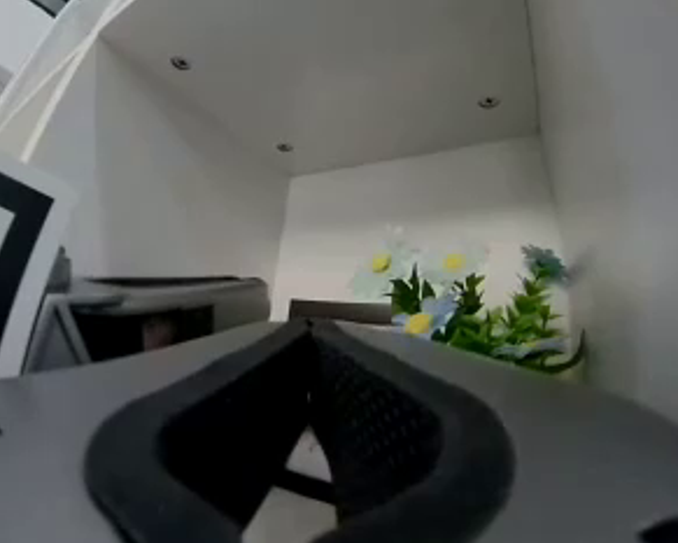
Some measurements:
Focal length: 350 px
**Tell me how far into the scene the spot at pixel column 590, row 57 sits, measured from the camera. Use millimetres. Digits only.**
75

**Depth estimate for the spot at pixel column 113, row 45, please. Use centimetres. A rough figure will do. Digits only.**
18

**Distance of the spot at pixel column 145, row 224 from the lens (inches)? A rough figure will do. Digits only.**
9

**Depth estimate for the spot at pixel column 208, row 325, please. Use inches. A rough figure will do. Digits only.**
6

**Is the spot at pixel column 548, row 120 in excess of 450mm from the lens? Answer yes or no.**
No.

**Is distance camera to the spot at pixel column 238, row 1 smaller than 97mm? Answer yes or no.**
No.

